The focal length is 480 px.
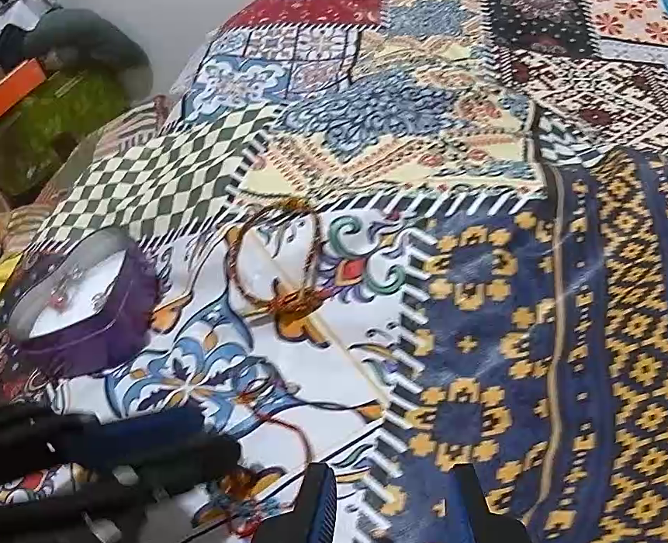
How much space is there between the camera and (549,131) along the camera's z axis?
1.167 ft

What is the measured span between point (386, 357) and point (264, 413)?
2.28 inches

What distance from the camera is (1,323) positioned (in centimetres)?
32.5

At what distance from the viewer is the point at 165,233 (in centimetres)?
31.1

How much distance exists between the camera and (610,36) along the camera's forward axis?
1.660 feet

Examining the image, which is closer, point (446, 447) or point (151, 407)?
point (446, 447)

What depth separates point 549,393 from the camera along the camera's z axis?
15.5 centimetres

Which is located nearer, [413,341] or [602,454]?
[602,454]

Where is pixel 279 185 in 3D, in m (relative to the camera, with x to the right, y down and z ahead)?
(-0.032, -0.051, 0.277)

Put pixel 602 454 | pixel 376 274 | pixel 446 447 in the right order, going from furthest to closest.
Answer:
pixel 376 274, pixel 446 447, pixel 602 454

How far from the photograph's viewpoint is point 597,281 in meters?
0.18

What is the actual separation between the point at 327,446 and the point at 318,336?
5.7cm

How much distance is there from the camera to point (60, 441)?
14.5cm

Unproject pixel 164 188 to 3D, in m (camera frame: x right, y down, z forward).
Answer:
(-0.122, -0.063, 0.328)

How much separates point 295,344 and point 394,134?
14.8 centimetres

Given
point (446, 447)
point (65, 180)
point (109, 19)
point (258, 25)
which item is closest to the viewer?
point (446, 447)

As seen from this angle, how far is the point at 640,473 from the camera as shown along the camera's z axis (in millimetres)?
102

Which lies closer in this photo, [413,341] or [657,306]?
[657,306]

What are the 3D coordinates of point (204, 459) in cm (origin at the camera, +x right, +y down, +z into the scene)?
(-4.9, 6.6, 16.1)

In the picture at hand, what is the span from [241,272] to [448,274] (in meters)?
0.10

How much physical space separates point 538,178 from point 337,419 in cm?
15.1

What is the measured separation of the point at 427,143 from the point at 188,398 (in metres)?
0.19

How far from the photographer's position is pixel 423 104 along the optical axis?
336mm
